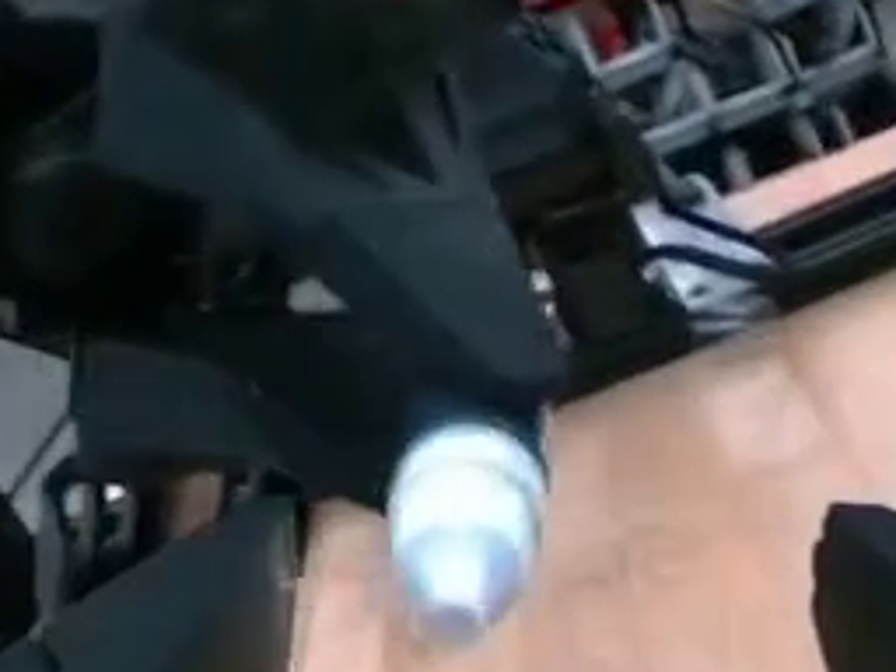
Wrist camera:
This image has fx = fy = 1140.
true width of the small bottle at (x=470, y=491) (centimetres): 1.6
